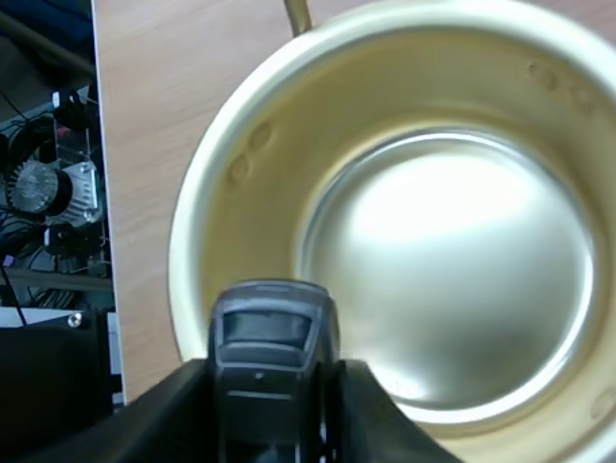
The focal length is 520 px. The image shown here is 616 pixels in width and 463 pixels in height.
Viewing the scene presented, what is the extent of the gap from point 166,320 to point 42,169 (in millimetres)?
949

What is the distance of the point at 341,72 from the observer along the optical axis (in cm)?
19.3

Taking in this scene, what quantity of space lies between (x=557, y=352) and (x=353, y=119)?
11.9 cm

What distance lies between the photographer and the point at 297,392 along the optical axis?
0.325ft

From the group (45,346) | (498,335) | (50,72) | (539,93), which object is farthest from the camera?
(50,72)

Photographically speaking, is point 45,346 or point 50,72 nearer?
point 45,346

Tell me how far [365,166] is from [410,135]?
0.023 meters

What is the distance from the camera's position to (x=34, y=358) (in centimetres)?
27.2

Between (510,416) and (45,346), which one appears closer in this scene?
(510,416)

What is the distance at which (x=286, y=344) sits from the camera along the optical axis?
0.102 m

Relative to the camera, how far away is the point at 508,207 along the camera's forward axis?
7.97 inches

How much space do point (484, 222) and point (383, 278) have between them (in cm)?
4.7

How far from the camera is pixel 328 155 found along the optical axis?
0.740 ft

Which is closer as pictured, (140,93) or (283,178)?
(283,178)

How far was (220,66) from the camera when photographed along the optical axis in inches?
11.25

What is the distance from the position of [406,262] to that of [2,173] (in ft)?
3.787

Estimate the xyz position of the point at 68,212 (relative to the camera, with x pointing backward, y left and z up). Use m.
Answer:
(-1.058, 0.475, 0.037)

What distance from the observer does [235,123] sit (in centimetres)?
19.3

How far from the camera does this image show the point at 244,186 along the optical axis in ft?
0.681

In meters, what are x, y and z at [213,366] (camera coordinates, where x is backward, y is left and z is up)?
(-0.105, 0.019, -0.027)

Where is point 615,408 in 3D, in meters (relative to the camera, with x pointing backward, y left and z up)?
(-0.114, -0.070, -0.040)

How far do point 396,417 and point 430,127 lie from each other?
0.514 feet

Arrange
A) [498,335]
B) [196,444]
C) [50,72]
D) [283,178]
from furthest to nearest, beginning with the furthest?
1. [50,72]
2. [283,178]
3. [498,335]
4. [196,444]
